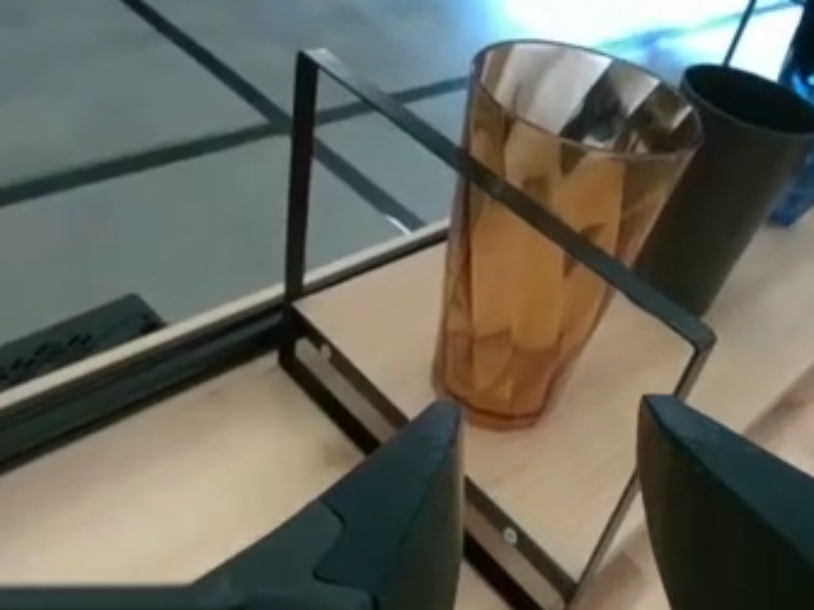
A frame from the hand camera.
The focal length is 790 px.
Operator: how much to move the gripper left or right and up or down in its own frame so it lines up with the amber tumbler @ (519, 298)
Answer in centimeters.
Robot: right by 0.7, down by 5.1
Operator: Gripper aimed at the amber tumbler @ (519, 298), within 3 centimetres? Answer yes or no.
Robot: no
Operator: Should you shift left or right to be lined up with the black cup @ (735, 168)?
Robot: right
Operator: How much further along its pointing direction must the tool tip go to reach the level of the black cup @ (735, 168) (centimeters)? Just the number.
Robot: 29.8
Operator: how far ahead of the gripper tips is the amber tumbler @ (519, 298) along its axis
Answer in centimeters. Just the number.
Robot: 19.3
